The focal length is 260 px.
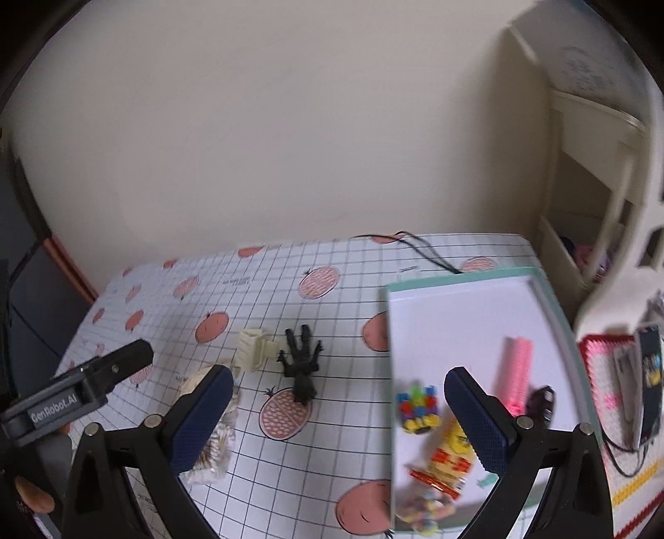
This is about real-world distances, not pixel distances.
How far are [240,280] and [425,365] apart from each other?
35.9cm

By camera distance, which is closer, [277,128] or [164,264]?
[277,128]

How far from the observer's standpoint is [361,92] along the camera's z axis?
0.332 meters

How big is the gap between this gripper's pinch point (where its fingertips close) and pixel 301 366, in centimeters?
16.6

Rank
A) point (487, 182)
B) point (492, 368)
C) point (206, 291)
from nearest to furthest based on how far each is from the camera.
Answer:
point (492, 368) < point (487, 182) < point (206, 291)

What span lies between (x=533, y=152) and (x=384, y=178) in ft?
1.029

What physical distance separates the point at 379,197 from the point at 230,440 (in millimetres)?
482

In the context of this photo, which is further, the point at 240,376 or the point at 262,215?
the point at 262,215

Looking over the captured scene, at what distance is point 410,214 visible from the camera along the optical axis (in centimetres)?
49.1

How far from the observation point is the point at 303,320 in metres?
0.364

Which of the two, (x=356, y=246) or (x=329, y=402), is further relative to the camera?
(x=356, y=246)

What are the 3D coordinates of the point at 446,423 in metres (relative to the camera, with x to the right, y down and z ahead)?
(0.112, 0.134, 0.219)

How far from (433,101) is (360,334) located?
39.7 centimetres

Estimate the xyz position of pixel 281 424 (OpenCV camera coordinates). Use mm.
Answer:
(-63, 152, 263)

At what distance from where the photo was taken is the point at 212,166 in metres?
0.474

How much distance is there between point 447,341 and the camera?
0.929ft

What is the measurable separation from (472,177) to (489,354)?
1.098 ft

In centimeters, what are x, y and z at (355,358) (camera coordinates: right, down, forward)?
(2.3, 8.0, 30.5)

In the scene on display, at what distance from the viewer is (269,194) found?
513mm

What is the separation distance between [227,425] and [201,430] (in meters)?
0.234

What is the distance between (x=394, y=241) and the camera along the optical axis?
44.0 cm

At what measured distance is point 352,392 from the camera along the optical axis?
0.275 metres

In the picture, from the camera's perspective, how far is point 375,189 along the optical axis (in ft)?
1.533

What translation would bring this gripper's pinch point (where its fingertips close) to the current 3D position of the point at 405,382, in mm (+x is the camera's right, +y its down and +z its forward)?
(75, 63, 135)

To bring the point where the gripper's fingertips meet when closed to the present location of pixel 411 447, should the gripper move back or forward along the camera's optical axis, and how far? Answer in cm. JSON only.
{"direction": "forward", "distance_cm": 8.4}

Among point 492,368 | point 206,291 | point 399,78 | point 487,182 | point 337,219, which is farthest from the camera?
point 337,219

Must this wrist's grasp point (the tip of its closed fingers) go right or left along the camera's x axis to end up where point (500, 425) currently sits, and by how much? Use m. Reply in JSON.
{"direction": "right", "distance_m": 0.051}
